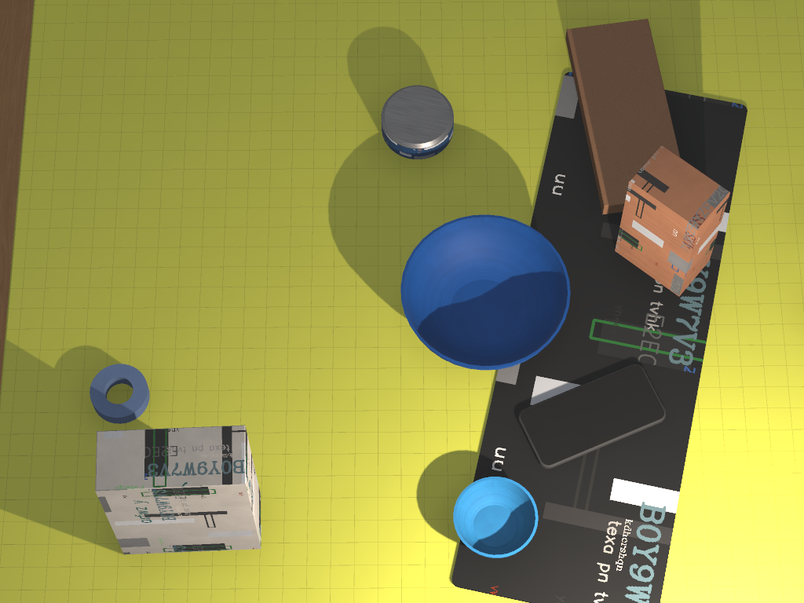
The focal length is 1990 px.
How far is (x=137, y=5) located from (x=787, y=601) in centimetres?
104.9

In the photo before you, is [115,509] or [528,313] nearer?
[115,509]

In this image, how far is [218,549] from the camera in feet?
7.03

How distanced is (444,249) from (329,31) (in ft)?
1.11

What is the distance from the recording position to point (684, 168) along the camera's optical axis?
2140 millimetres

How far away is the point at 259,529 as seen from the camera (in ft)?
7.00

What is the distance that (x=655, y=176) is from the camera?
213.6 centimetres

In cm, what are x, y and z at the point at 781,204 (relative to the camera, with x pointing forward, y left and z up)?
(231.7, -44.1, 11.3)

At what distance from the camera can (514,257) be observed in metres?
2.27

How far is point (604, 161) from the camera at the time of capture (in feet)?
7.59

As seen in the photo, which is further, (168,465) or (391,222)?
(391,222)

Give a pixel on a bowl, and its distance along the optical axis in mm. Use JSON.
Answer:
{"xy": [485, 292], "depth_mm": 2266}

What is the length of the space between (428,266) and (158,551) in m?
0.44

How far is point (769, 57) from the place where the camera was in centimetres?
239.9

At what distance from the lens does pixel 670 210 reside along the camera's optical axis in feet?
6.96

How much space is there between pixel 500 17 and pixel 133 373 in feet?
2.08

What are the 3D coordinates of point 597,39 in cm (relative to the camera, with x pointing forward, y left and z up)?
(238.2, -23.4, 31.3)

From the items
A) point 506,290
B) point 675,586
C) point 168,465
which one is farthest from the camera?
point 506,290

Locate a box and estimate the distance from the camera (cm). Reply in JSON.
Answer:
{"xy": [670, 220], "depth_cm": 213.6}
